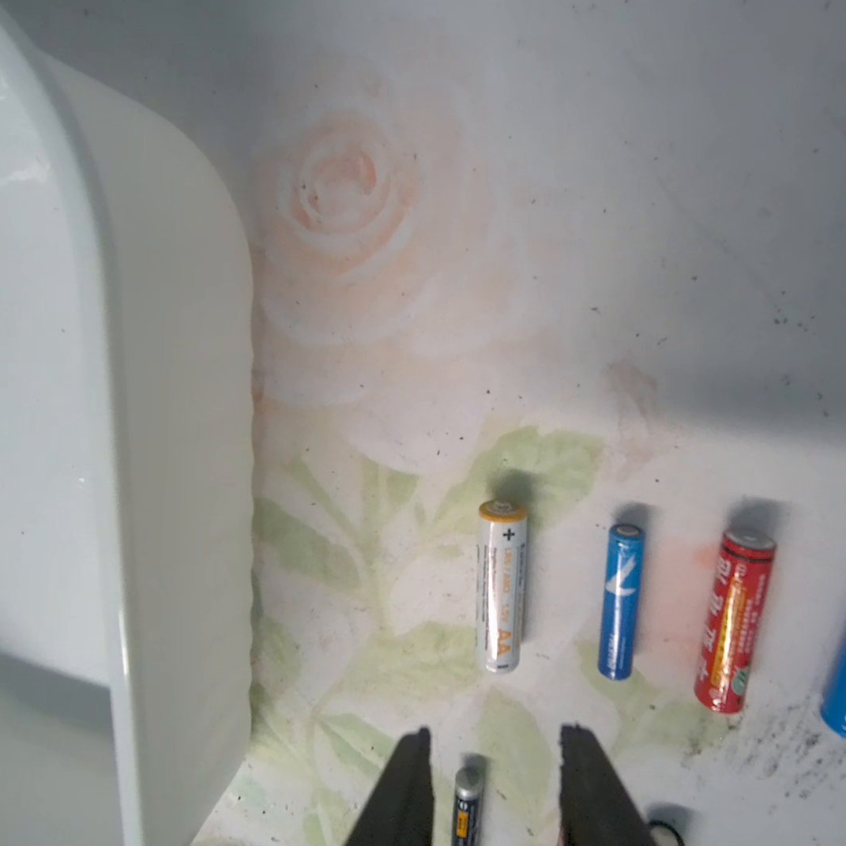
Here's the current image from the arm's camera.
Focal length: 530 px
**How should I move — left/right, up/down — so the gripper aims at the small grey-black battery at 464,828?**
Approximately 6 mm to the left and 108 mm down.

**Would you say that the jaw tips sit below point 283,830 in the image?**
No.

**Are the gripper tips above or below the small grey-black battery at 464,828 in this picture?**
The gripper tips appear above the small grey-black battery at 464,828 in the picture.

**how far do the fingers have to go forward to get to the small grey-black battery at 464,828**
That'd be 49 mm.

